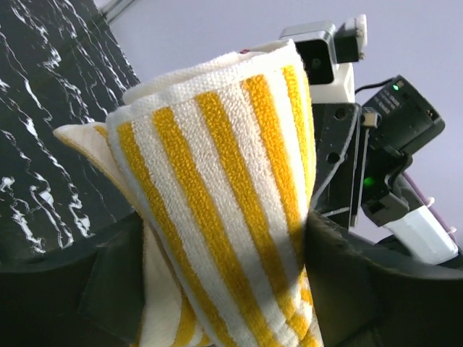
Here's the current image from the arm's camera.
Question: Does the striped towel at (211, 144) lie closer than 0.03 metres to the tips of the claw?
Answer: No

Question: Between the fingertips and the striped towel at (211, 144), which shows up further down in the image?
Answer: The fingertips

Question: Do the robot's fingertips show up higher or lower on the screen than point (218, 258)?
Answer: Higher

